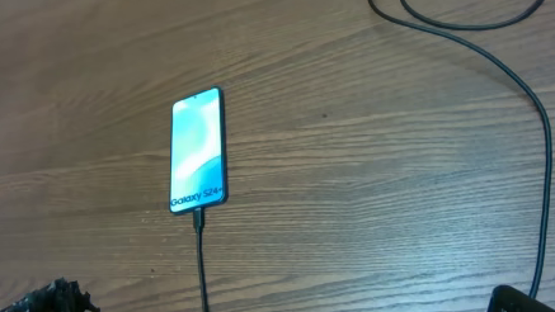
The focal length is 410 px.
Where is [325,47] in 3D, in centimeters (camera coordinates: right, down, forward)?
(5.8, -13.1, 49.6)

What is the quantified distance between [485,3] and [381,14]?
0.364 feet

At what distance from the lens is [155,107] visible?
0.58 meters

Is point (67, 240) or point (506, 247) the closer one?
point (506, 247)

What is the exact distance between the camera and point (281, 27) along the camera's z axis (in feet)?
1.77

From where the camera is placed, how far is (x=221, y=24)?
1.936 feet

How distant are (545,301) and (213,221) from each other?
1.049 feet

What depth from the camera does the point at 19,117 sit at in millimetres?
713

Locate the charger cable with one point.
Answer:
(549,183)

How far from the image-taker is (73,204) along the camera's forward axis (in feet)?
1.87

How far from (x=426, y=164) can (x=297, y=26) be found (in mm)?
252

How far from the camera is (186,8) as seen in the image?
25.24 inches

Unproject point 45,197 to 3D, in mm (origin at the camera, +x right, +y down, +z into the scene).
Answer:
(-336, 60, 603)

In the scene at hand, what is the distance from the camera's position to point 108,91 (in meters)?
0.64

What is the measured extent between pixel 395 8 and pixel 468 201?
244 millimetres

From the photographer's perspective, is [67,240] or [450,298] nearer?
[450,298]

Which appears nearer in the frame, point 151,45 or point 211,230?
point 211,230

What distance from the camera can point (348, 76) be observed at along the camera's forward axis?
0.47 meters
